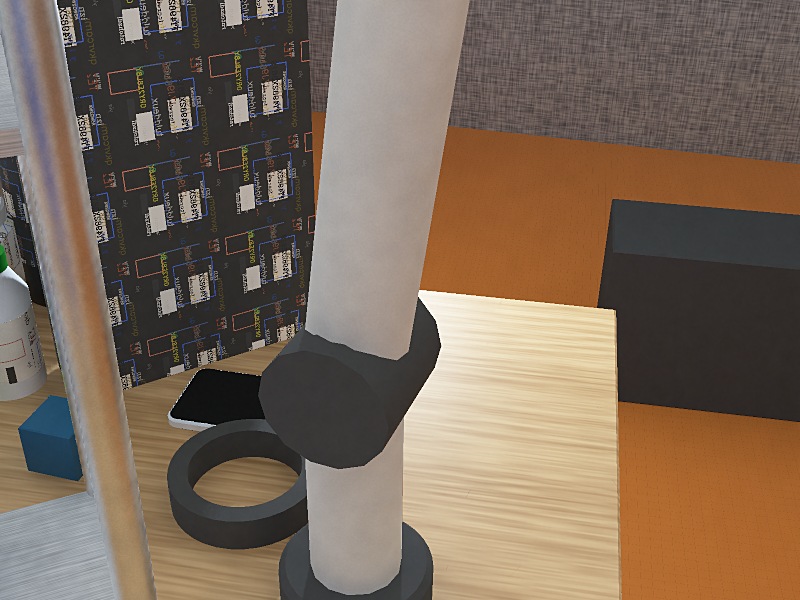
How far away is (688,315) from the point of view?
1.744 meters

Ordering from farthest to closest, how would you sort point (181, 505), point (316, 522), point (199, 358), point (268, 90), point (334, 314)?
point (199, 358)
point (268, 90)
point (181, 505)
point (316, 522)
point (334, 314)

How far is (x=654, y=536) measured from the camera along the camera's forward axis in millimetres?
1569

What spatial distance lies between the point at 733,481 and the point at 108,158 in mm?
1337

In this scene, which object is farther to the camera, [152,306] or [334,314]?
[152,306]

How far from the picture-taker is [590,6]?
9.068 feet

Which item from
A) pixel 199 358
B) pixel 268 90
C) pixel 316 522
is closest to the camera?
pixel 316 522

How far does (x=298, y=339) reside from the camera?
0.470 m

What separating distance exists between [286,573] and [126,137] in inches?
12.30

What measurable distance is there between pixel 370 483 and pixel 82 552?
21.4 cm

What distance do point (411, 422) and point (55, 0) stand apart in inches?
18.23

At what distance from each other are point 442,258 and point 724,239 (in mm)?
760

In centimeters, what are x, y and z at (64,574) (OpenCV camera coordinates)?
(-20.1, 16.5, 58.9)

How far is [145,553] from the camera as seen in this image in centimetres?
46.2

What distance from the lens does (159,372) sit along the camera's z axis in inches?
30.36

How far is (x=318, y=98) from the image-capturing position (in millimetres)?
3120

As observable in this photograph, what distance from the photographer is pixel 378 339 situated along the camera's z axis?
0.456 metres

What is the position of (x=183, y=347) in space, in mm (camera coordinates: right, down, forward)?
(-170, 37, 772)

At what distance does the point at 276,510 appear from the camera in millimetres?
618

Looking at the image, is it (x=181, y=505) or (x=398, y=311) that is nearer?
(x=398, y=311)

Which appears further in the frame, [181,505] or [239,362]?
[239,362]

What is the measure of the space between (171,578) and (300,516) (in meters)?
0.088

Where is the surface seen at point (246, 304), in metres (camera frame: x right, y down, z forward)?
(-0.123, 0.004, 0.785)
